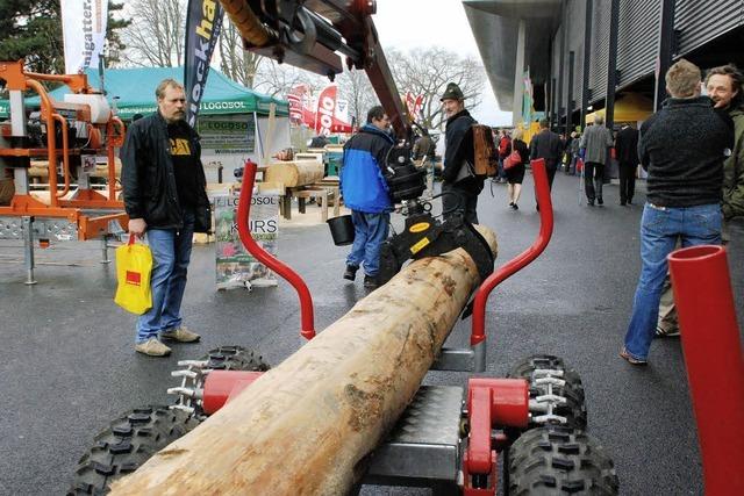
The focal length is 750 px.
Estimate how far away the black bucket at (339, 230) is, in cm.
522.3
